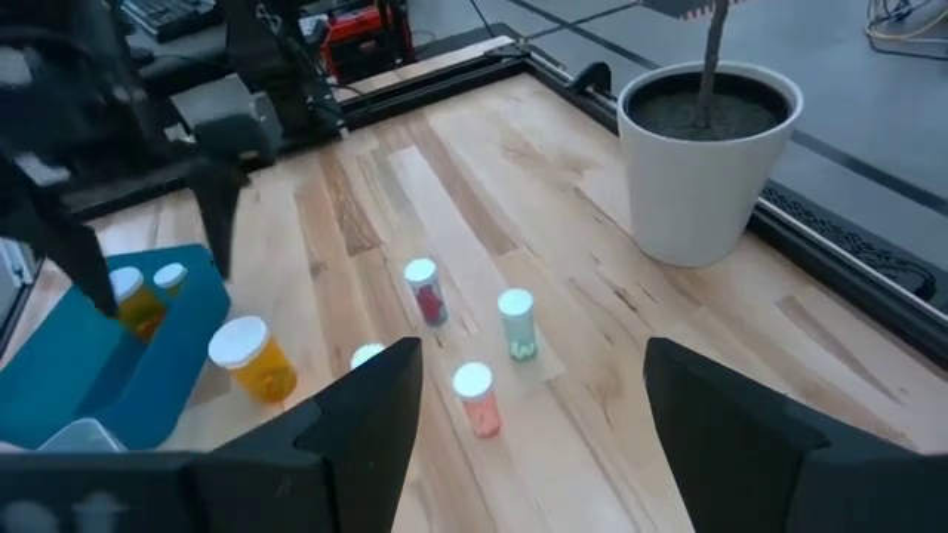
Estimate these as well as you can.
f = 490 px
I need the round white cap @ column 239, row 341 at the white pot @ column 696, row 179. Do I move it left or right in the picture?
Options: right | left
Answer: right
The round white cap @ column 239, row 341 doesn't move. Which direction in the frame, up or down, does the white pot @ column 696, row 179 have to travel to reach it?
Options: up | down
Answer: down
